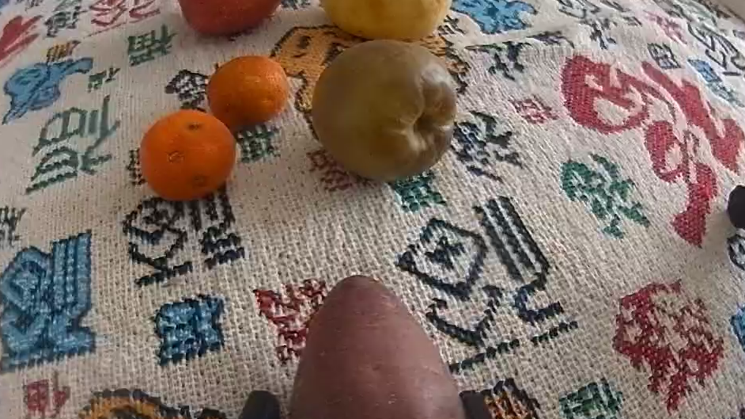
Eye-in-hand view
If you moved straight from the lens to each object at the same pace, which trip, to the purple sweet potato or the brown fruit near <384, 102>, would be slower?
the brown fruit

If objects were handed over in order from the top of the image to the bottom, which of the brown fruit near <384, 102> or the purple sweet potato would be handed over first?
the brown fruit

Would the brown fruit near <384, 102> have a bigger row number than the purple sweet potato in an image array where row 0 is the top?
no

